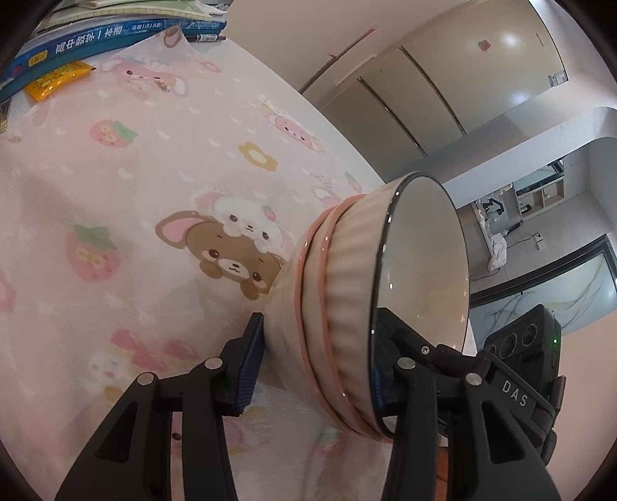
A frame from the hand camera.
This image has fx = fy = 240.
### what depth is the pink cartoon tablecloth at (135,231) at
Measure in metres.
Roughly 0.095 metres

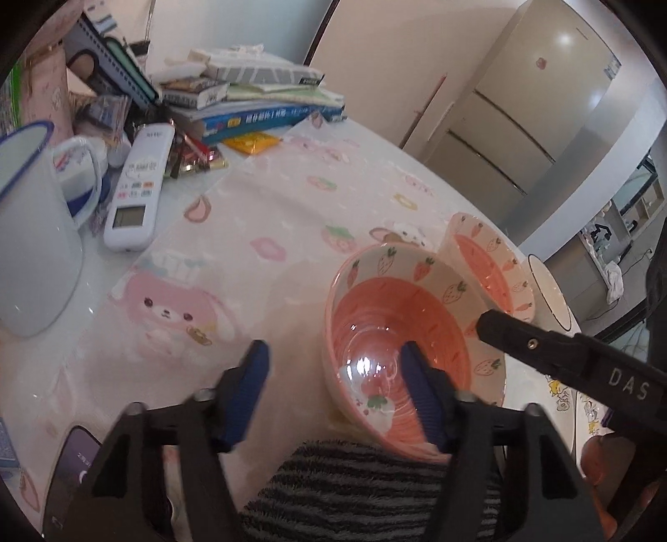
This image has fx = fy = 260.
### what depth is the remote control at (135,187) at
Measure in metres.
Roughly 0.141 metres

